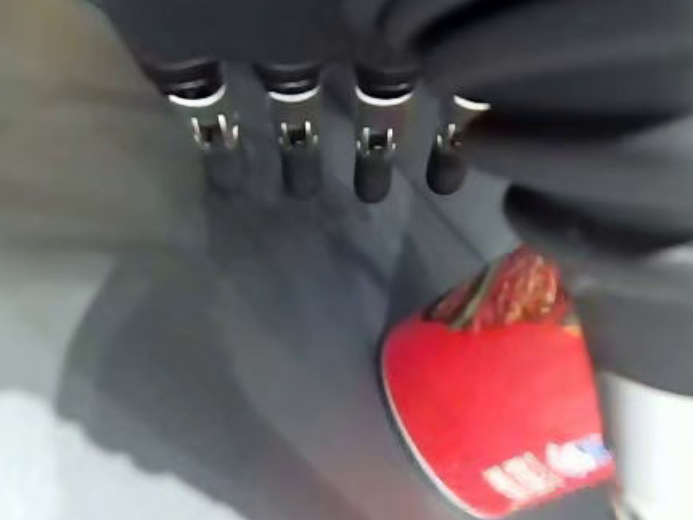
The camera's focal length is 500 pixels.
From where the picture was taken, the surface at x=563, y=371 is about 11.6 cm away.
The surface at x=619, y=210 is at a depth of 5.8 cm.
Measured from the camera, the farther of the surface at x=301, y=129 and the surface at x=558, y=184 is the surface at x=301, y=129.
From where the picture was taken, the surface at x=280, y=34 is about 7.8 cm away.
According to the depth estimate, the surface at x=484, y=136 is 7.0 cm from the camera.
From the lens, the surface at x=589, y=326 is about 7.3 cm away.
